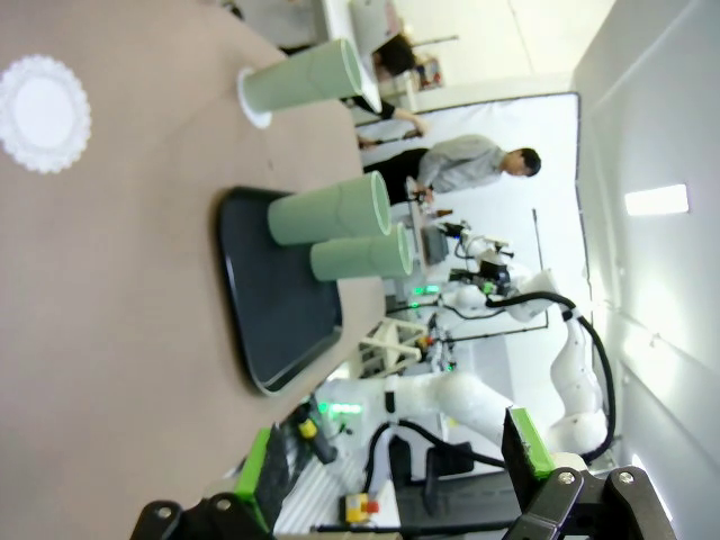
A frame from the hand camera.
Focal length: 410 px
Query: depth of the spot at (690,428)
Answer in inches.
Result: 82.7 in
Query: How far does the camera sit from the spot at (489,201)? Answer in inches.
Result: 122.8 in
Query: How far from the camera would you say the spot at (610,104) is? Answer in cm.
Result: 276.4 cm
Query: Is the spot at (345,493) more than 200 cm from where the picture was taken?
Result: no
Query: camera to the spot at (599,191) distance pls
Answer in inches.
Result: 137.1 in
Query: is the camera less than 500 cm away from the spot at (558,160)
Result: yes
